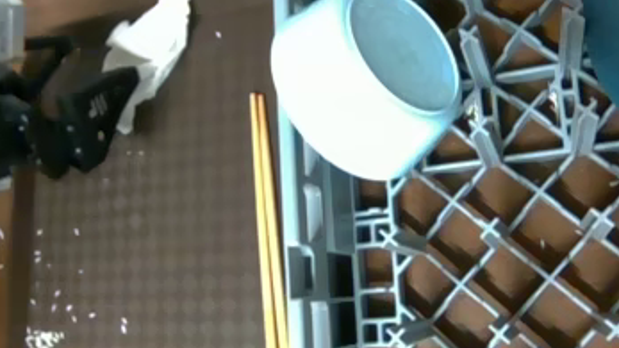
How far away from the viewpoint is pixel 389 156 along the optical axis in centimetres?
32.2

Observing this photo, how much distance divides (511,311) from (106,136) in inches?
12.68

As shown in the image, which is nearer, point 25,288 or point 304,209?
point 304,209

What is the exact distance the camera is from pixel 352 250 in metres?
0.391

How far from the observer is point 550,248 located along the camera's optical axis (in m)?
0.356

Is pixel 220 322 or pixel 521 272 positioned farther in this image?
pixel 220 322

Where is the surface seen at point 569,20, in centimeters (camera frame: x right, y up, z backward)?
(13.3, 7.8, -29.8)

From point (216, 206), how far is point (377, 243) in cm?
14.0

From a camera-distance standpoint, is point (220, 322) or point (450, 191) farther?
point (220, 322)

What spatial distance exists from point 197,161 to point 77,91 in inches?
4.23

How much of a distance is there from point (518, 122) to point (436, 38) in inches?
3.04

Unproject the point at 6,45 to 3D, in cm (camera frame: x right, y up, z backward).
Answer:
(-19.8, 8.3, -38.5)

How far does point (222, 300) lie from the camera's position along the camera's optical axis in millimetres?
442

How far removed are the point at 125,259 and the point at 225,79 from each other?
0.563ft

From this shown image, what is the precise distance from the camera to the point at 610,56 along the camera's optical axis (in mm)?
292

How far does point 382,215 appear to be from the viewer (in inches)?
15.49

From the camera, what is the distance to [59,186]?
52.8 cm

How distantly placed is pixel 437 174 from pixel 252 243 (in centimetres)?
14.9

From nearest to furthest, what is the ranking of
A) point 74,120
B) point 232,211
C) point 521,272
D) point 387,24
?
point 387,24, point 521,272, point 74,120, point 232,211

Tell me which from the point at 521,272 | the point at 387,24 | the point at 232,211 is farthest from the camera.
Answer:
the point at 232,211

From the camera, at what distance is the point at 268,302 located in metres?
0.425

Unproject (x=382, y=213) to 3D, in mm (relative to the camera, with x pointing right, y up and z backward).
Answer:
(50, -27, -394)

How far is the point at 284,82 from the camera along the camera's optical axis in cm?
32.1
